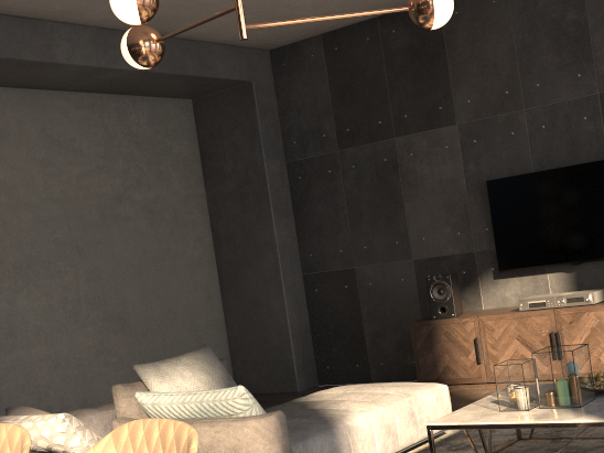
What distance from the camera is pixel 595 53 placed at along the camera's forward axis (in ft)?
23.1

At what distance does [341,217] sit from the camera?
848 centimetres

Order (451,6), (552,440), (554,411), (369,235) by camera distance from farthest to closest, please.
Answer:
1. (369,235)
2. (552,440)
3. (554,411)
4. (451,6)

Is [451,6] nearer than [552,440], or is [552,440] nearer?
[451,6]

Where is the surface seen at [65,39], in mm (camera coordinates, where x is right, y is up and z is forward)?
(-1661, 1314, 6998)

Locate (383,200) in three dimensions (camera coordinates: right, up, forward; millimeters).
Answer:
(685, 221, 8211)

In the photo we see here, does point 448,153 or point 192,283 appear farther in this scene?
point 192,283

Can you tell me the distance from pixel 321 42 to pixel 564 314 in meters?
3.27

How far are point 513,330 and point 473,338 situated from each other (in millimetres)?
335

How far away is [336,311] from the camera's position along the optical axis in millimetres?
8571

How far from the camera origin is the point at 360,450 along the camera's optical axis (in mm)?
4759

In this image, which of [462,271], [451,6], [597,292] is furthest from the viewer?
[462,271]

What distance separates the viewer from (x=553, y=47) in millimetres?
7228

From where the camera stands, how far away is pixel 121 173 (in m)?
8.24

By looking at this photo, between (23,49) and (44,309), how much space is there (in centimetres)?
196

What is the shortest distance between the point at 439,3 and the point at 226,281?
5.34 metres

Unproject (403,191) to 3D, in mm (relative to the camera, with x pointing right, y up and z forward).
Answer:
(848, 291, 8083)

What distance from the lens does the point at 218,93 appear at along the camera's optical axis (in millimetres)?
8842

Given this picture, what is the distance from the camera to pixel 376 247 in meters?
8.28

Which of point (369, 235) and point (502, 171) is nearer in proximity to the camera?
point (502, 171)

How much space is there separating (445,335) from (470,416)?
2.84 metres

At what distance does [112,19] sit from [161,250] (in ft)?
7.14

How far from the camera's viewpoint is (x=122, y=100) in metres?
8.36
